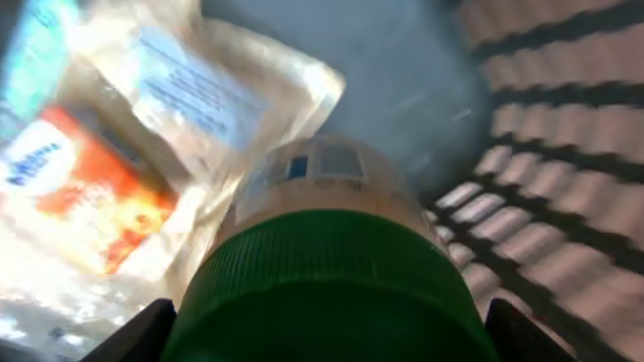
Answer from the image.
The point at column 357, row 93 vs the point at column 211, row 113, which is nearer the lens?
Between the point at column 211, row 113 and the point at column 357, row 93, the nearer to the camera turns out to be the point at column 211, row 113.
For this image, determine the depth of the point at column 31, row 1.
Along the camera's viewing axis, the point at column 31, row 1 is 216mm out.
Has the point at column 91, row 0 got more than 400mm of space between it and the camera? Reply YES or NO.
NO
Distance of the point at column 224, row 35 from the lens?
Measured from the camera, the point at column 224, row 35 is 247mm away.
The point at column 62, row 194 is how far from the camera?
Relative to the camera, the point at column 62, row 194 sits at a depth of 201mm.
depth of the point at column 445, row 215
By my estimate, the point at column 445, row 215 is 245mm from the camera.
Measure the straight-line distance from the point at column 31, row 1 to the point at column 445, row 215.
Measured in 3D, the distance from the point at column 31, row 1 to the point at column 445, row 215 is 256mm.
